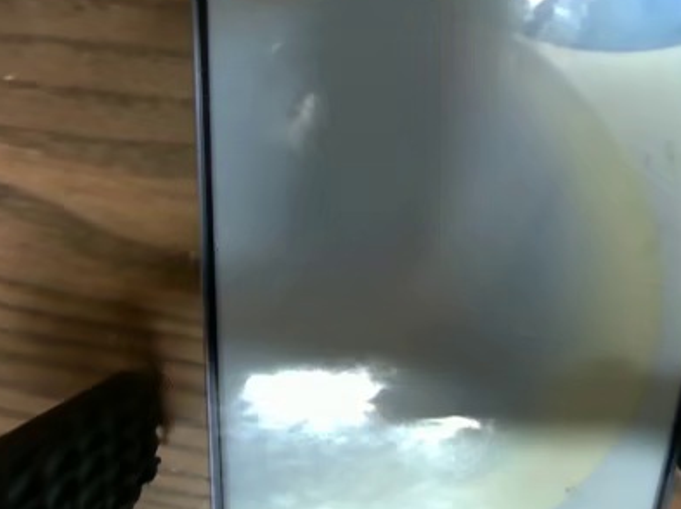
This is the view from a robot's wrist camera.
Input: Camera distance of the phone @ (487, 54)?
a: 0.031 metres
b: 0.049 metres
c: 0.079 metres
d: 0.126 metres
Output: c
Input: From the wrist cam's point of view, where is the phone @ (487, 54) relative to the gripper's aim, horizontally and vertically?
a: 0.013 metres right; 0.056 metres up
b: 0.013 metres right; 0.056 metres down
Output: a
